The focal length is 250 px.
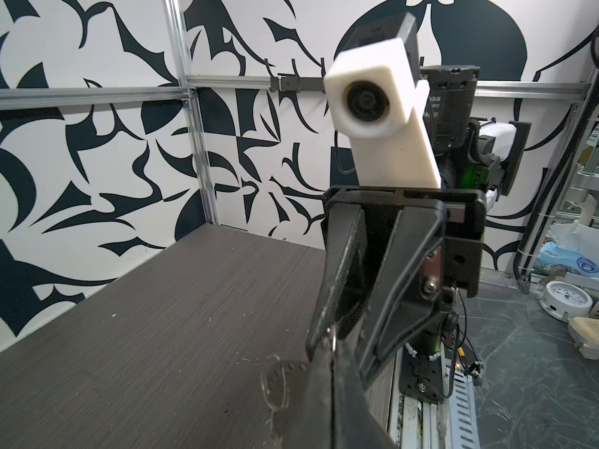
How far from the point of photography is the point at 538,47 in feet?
1.45

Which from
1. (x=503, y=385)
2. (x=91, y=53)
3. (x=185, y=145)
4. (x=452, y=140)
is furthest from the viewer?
(x=185, y=145)

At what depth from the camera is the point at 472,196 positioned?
12.5cm

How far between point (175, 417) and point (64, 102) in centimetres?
60.7

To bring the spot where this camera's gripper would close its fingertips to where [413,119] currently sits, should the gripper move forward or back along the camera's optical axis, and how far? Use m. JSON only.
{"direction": "forward", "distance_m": 0.022}

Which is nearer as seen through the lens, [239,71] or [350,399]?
[350,399]

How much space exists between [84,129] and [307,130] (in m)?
0.53

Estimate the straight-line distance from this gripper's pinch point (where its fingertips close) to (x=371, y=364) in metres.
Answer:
0.03

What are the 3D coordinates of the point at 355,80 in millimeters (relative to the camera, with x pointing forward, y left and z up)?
(105, -25, 59)

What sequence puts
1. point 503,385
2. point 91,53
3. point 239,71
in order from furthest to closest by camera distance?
point 239,71 → point 91,53 → point 503,385

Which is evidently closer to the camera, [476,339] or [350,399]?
[350,399]

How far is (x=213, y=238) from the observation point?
0.88m

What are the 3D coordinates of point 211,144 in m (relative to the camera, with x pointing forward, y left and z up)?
(0.899, 0.295, 0.260)

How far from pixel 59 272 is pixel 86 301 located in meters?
0.08

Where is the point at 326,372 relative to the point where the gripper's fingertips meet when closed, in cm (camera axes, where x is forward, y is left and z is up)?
(-1.9, 0.3, 0.6)

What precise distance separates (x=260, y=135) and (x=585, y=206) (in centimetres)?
118.3

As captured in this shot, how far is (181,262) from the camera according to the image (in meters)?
0.78

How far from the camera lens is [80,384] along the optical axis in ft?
1.61

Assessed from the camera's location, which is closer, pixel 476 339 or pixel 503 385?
pixel 503 385

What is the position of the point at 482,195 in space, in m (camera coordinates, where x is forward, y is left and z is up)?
(0.123, -0.099, 0.015)

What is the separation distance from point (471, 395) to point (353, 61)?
519 millimetres

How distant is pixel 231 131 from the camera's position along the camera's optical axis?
842mm

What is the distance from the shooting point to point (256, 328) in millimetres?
558

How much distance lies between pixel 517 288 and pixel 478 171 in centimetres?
58.2

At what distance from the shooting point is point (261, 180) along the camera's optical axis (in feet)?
2.86

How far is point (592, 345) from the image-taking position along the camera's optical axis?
0.41 metres

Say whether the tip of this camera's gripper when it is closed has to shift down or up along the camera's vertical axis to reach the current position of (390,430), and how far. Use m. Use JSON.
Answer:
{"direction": "down", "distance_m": 0.244}
